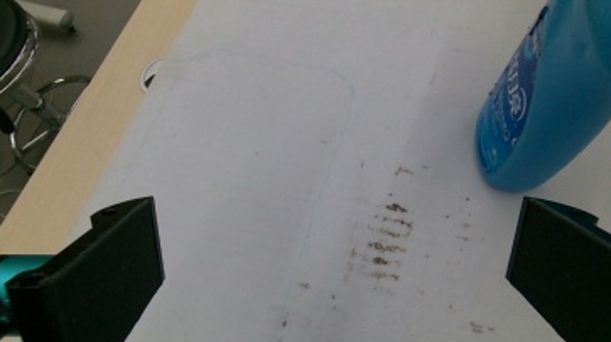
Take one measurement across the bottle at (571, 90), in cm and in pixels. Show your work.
Actual size: about 7.0 cm
Edge pixels: (524, 39), (604, 125)
Size in the image = sqrt((604 - 524)^2 + (125 - 39)^2) = 117 px
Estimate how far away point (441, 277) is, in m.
0.271
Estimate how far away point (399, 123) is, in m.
0.320
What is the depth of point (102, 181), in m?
0.336
